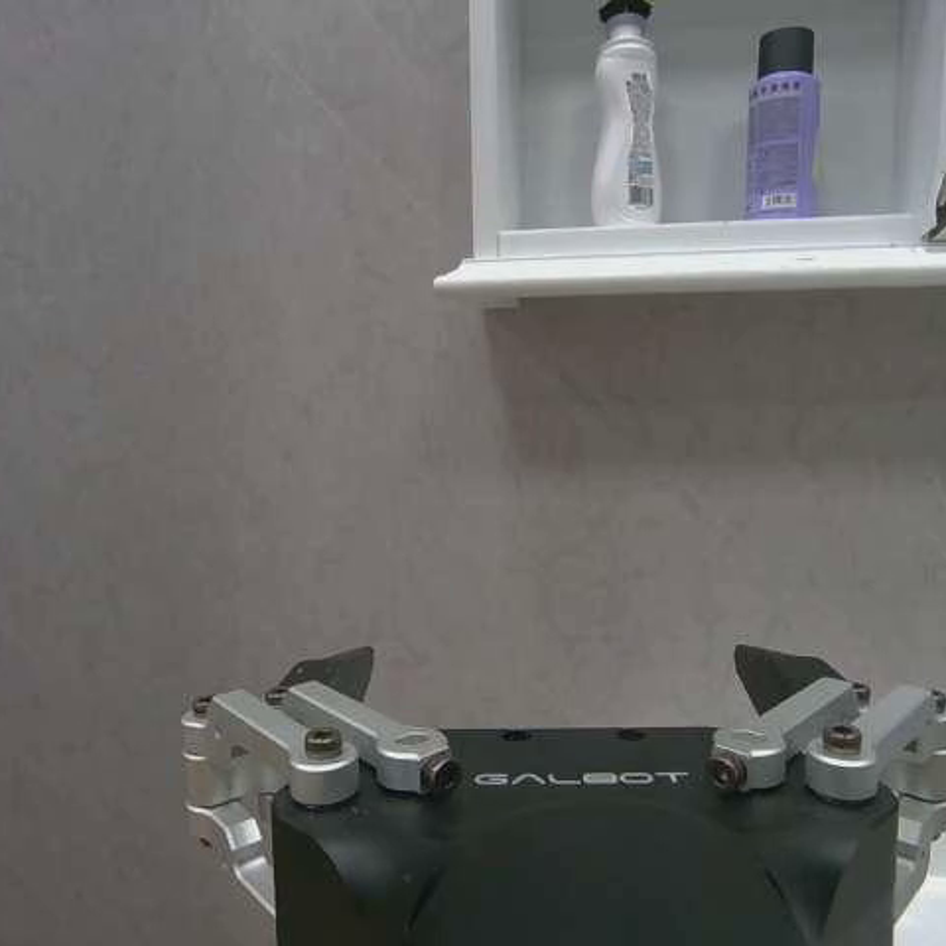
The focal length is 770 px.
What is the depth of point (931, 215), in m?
0.430
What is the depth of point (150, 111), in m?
0.624
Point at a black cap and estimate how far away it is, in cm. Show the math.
Location: (785, 50)
Edges: (759, 53), (812, 53)
Apparent size = 812 − 759 = 53 px
True size ≈ 3.2 cm
Distance from the camera = focal length × true size / apparent size = 770 × 3.2 / 53 = 46.5 cm
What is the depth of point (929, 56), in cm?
45.3
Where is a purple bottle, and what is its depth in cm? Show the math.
Location: (781, 97)
Edges: (750, 122), (819, 124)
Apparent size = √((819 − 750)² + (124 − 122)²) = 69 px
True size ≈ 4.1 cm
Distance from the camera = focal length × true size / apparent size = 770 × 4.1 / 69 = 45.8 cm
